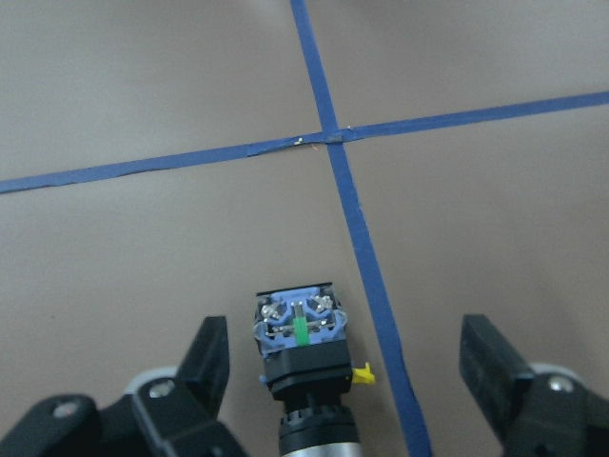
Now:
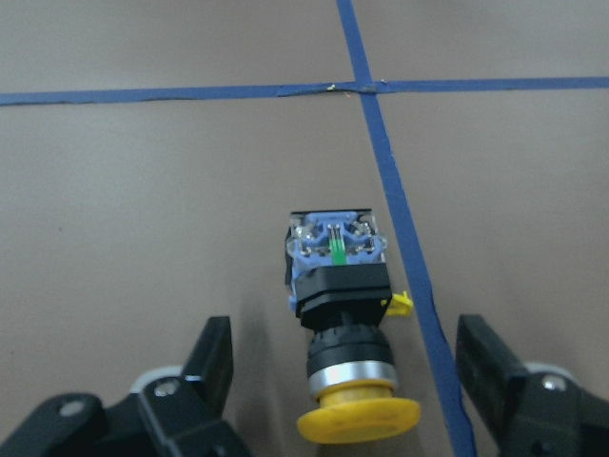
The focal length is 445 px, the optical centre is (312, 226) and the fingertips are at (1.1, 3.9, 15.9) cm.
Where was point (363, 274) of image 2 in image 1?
[325, 354]
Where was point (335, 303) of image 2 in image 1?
[300, 384]
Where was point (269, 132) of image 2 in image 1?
[241, 196]
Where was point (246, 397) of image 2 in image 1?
out of view
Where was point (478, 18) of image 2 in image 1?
[443, 46]
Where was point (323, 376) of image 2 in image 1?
out of view
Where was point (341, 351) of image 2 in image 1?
[306, 435]
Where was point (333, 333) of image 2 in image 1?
[298, 416]
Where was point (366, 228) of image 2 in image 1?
[328, 301]
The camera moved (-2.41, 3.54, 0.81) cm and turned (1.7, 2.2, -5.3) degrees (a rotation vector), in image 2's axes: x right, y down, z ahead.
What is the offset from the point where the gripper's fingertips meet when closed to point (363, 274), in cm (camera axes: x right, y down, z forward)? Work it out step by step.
Same point in image 1: (325, 354)
Lens distortion: small
With the camera's turn undone = (325, 354) rotated by (-1.7, -2.2, 5.3) degrees = (295, 368)
Shift in y = 368 - 274 = 94 px
Pixels from centre = 368 - 226 = 142 px
Depth = (focal length · move down - pixels from centre · move ahead) / shift = (445 · 3.54 - 142 · 0.81) / 94 = (1575.3 - 115.02) / 94 = 1460.28 / 94 = 15.5 cm
Right of the camera = (x - centre x) · depth / focal length = (363 - 312) · 15.5 / 445 = 1.8 cm
Down from the camera = (y - centre y) · depth / focal length = (274 - 226) · 15.5 / 445 = 1.7 cm
Offset = (right, down, depth) - fingertips = (1.8, 1.7, 15.5) - (1.1, 3.9, 15.9) = (0.7, -2.2, -0.4) cm
Between the fingers? no
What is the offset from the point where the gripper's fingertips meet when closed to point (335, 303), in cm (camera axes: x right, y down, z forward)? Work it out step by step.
Same point in image 1: (300, 384)
Lens distortion: small
With the camera's turn undone = (300, 384) rotated by (-1.7, -2.2, 5.3) degrees = (267, 397)
Shift in y = 397 - 303 = 94 px
Pixels from centre = 397 - 226 = 171 px
Depth = (focal length · move down - pixels from centre · move ahead) / shift = (445 · 3.54 - 171 · 0.81) / 94 = (1575.3 - 138.51) / 94 = 1436.79 / 94 = 15.3 cm
Right of the camera = (x - centre x) · depth / focal length = (335 - 312) · 15.3 / 445 = 0.8 cm
Down from the camera = (y - centre y) · depth / focal length = (303 - 226) · 15.3 / 445 = 2.6 cm
Offset = (right, down, depth) - fingertips = (0.8, 2.6, 15.3) - (1.1, 3.9, 15.9) = (-0.3, -1.3, -0.6) cm
Between the fingers? maybe
